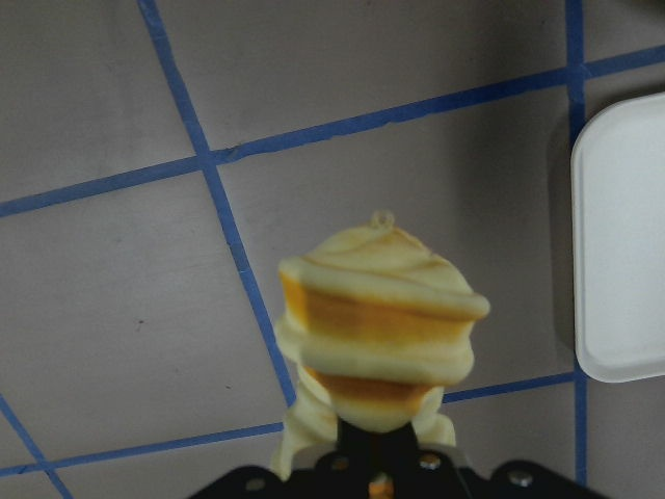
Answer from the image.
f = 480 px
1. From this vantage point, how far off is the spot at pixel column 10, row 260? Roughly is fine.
The depth is 352 millimeters.
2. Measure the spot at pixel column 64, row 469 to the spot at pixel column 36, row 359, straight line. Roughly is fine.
approx 130 millimeters
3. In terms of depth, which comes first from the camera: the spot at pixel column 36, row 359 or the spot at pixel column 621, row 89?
The spot at pixel column 621, row 89 sits closer.
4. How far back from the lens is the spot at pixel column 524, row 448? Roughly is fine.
The depth is 431 millimeters.
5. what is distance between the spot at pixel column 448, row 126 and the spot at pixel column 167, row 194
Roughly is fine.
Around 191 millimeters.
